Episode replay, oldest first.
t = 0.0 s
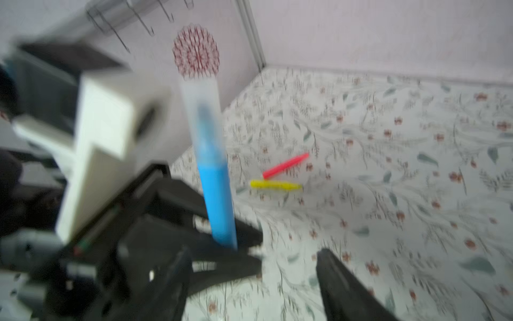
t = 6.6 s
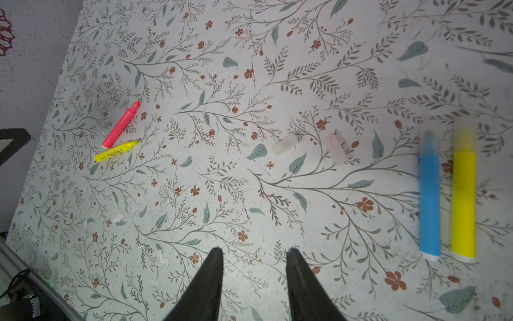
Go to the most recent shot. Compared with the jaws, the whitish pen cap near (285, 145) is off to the right.
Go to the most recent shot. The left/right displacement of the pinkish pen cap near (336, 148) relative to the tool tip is 10.3 cm right.
